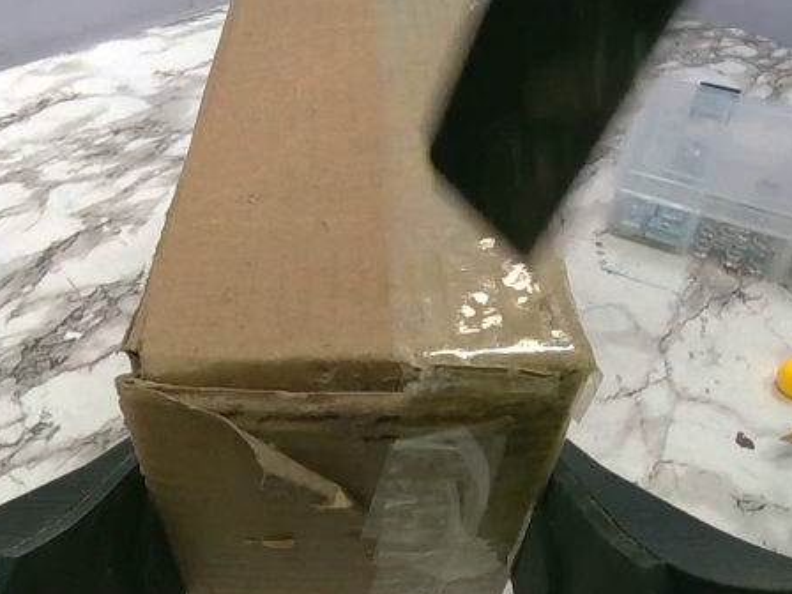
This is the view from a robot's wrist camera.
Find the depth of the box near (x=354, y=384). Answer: 90 mm
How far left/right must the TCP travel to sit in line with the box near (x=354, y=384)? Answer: 3 mm to the right
